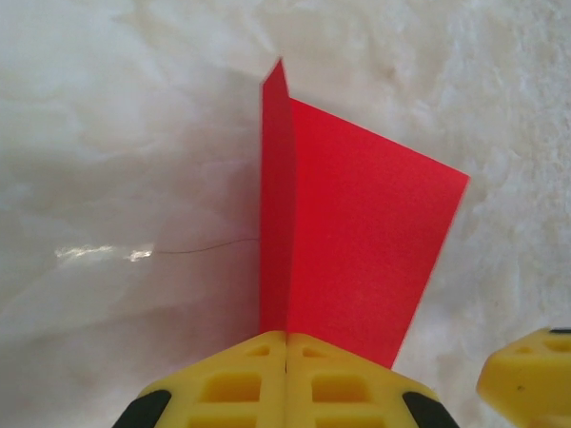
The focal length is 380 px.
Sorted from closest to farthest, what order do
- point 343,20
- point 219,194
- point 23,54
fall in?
point 23,54 → point 219,194 → point 343,20

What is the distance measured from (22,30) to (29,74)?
1.2cm

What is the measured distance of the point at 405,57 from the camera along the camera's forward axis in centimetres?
21.9

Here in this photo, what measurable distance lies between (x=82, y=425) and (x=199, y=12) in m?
0.142

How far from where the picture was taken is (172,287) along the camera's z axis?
12.5 centimetres

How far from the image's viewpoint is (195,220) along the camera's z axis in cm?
13.2

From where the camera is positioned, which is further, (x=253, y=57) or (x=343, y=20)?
(x=343, y=20)

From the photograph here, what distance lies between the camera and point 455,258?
0.769 feet

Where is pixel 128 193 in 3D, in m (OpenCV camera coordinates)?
(-0.050, -0.007, 0.119)

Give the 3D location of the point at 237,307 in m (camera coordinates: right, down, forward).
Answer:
(-0.018, 0.035, 0.139)

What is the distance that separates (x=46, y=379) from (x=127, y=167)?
0.064 meters

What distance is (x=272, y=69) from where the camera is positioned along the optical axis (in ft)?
0.513

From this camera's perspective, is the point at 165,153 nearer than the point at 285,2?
Yes

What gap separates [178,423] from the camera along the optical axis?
5.6 centimetres

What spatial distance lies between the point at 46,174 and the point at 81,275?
0.031 m

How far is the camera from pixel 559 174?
0.363m

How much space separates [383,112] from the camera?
0.202m
